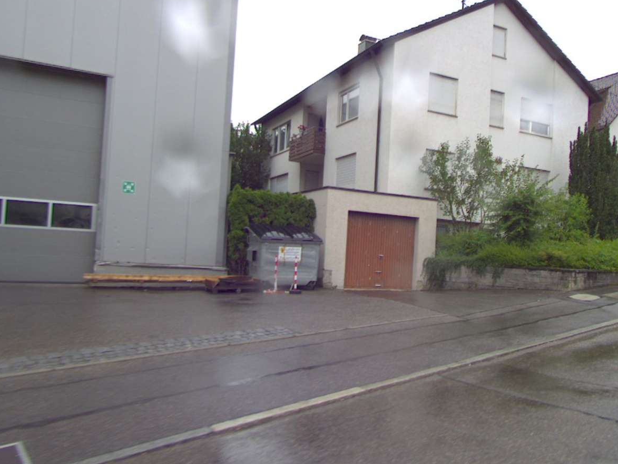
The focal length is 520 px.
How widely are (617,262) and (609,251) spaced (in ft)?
1.47

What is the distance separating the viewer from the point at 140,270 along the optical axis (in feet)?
43.2

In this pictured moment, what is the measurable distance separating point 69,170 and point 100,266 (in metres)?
2.42

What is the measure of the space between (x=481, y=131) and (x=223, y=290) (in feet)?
40.5

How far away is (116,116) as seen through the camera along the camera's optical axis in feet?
42.8

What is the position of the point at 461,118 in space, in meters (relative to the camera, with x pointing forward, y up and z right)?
(19.46, 4.08, 5.75)

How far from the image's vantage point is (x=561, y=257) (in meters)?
13.0

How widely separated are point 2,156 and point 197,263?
5124 mm

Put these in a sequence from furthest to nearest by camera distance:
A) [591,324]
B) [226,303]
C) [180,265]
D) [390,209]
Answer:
1. [390,209]
2. [180,265]
3. [226,303]
4. [591,324]

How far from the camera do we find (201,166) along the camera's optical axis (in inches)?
547

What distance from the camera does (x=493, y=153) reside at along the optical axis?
20.5 metres

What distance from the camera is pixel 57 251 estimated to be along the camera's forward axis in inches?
507

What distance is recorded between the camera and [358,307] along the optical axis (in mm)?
9837

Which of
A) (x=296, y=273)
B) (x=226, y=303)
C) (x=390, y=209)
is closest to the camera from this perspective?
(x=226, y=303)

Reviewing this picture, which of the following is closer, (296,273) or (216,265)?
(296,273)

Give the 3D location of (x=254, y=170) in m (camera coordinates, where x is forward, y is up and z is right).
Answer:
(29.27, 3.31, -3.02)

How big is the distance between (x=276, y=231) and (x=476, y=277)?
5772 mm

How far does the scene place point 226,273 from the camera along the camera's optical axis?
14.0 metres

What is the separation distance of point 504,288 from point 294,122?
15763mm

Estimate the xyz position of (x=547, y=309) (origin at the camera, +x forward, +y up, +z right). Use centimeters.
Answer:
(1008, -144, 464)

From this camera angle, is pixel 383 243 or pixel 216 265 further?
pixel 383 243

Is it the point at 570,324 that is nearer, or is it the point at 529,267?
the point at 570,324

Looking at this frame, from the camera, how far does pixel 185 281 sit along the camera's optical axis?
1309 cm
